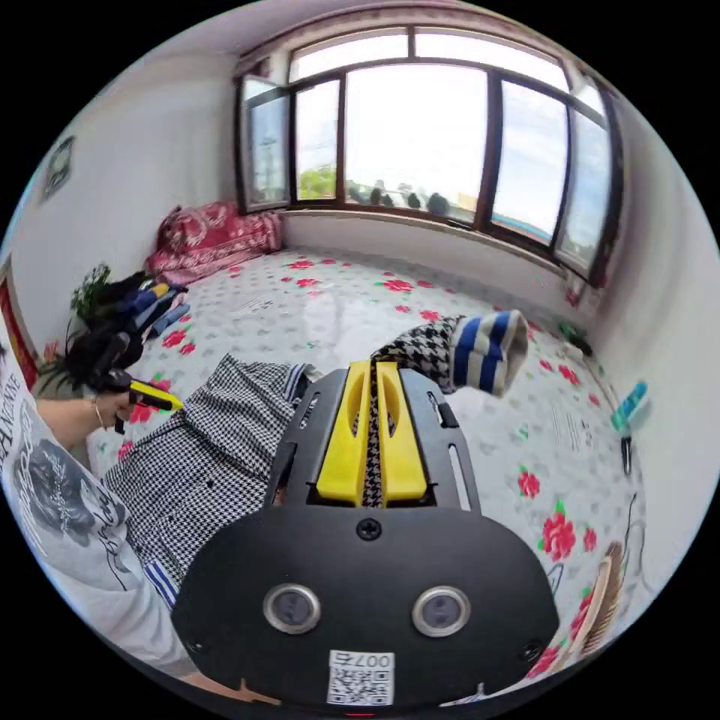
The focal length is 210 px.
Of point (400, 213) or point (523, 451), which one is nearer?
point (523, 451)

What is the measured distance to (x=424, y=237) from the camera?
3.925 ft

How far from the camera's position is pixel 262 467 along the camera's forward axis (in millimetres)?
357

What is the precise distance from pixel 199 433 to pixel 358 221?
1555 millimetres

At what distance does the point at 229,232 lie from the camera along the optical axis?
4.041ft

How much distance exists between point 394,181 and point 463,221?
581mm

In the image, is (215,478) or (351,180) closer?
(215,478)

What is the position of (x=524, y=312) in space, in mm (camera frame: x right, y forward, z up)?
(955, 1013, 330)

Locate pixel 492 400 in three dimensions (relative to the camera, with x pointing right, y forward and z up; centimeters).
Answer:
(35.8, 52.0, -8.9)

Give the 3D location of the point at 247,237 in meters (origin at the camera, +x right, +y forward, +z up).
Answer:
(-0.911, 1.351, 1.035)

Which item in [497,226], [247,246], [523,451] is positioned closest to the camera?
[523,451]

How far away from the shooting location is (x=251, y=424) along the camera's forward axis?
1.393 feet

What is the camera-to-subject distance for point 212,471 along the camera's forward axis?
1.086 ft

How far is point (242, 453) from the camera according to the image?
370 mm

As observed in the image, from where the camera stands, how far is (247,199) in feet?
3.87

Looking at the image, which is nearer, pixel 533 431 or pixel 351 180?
pixel 533 431

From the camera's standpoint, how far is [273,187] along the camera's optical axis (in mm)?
1369

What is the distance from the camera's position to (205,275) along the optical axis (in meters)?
1.21

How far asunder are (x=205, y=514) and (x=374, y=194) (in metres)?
1.93

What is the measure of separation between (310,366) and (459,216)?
1.42m

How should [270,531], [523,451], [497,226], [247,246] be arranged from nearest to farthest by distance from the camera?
1. [270,531]
2. [523,451]
3. [497,226]
4. [247,246]

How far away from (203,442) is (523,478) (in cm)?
71.2

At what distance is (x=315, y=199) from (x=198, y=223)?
39.43 inches
